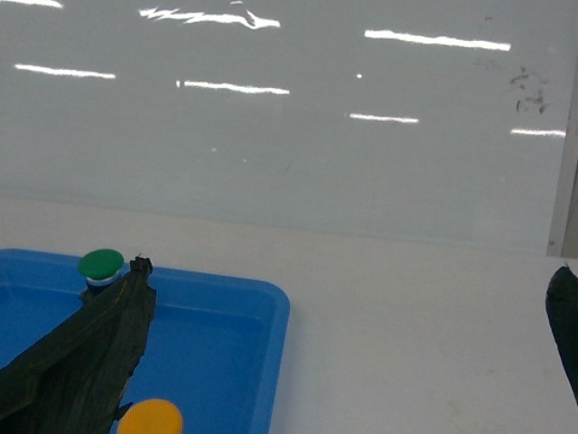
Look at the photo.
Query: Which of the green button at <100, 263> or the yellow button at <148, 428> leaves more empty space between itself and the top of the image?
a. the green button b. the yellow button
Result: b. the yellow button
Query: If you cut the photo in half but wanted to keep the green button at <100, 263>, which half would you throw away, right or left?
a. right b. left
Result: a. right
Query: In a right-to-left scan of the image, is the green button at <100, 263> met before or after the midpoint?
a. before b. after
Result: b. after
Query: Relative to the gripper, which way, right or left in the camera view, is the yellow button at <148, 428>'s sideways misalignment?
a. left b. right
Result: a. left
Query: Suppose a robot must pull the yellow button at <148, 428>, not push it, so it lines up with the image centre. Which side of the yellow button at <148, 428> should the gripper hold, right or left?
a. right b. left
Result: a. right
